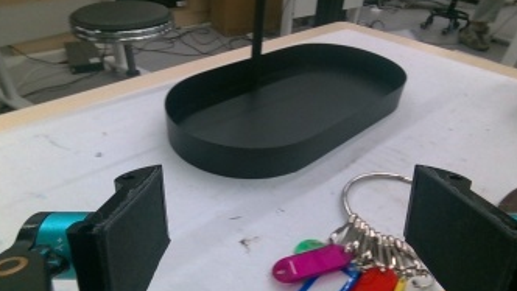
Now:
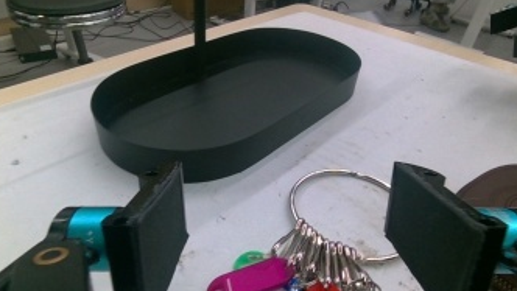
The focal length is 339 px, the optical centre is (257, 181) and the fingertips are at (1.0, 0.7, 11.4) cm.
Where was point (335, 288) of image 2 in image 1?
[391, 272]
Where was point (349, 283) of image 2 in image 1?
[402, 270]
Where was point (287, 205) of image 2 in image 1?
[340, 202]
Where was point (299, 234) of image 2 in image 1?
[353, 226]
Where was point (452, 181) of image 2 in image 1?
[495, 188]
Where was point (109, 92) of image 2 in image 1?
[179, 96]
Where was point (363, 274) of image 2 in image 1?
[416, 262]
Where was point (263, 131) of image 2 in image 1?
[316, 136]
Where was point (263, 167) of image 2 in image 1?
[316, 168]
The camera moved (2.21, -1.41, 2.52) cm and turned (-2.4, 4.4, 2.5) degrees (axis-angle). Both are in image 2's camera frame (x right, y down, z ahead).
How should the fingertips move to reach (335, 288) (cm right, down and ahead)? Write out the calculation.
Same point in image 1: (391, 272)
Lens distortion: small
With the camera's turn undone = (391, 272) rotated by (2.4, -4.4, -2.5) degrees = (364, 250)
Disparity in y = 250 - 288 = -38 px
Pixels from centre = 250 - 181 = 69 px
Depth = (focal length × move down - pixels from centre × move ahead) / disparity = (339 × (-1.41) - 69 × 2.52) / (-38) = (-477.99 - 173.88) / (-38) = -651.87 / (-38) = 17.2 cm
Right of the camera = (x - centre x) × depth / focal length = (335 - 257) × 17.2 / 339 = 4.0 cm
Down from the camera = (y - centre y) × depth / focal length = (288 - 181) × 17.2 / 339 = 5.4 cm
Offset = (right, down, depth) - fingertips = (4.0, 5.4, 17.2) - (1.0, 0.7, 11.4) = (3.0, 4.7, 5.8) cm
Between the fingers? no
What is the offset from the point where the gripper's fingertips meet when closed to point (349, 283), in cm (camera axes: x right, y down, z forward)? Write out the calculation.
Same point in image 1: (402, 270)
Lens distortion: small
With the camera's turn undone = (402, 270) rotated by (2.4, -4.4, -2.5) degrees = (374, 247)
Disparity in y = 247 - 283 = -36 px
Pixels from centre = 247 - 181 = 66 px
Depth = (focal length × move down - pixels from centre × move ahead) / disparity = (339 × (-1.41) - 66 × 2.52) / (-36) = (-477.99 - 166.32) / (-36) = -644.31 / (-36) = 17.9 cm
Right of the camera = (x - centre x) × depth / focal length = (349 - 257) × 17.9 / 339 = 4.9 cm
Down from the camera = (y - centre y) × depth / focal length = (283 - 181) × 17.9 / 339 = 5.4 cm
Offset = (right, down, depth) - fingertips = (4.9, 5.4, 17.9) - (1.0, 0.7, 11.4) = (3.9, 4.7, 6.5) cm
Between the fingers? no
